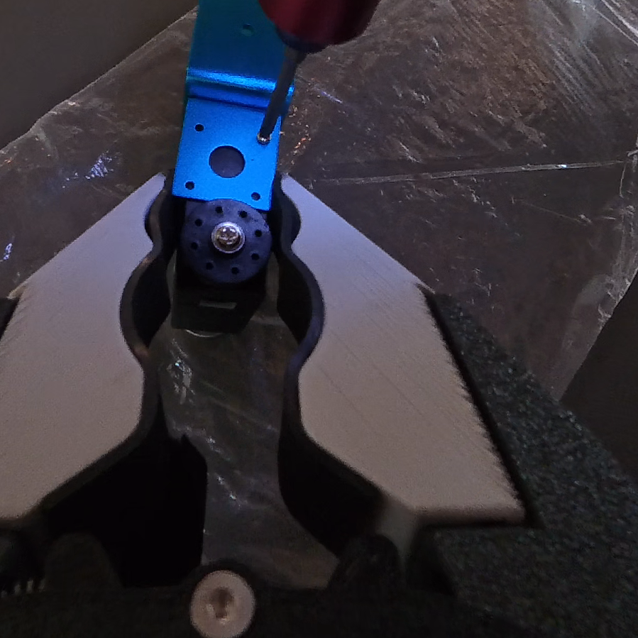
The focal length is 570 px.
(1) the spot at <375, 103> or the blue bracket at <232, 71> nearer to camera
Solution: the blue bracket at <232, 71>
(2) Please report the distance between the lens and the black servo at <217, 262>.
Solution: 5 inches
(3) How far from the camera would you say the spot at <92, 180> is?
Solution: 6 inches
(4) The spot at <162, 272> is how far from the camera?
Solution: 4 inches
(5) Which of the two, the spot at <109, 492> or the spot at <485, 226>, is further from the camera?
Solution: the spot at <485, 226>
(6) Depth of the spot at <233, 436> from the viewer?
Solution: 6 inches
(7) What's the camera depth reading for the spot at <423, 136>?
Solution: 8 inches
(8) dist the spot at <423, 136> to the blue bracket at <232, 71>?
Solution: 4 inches
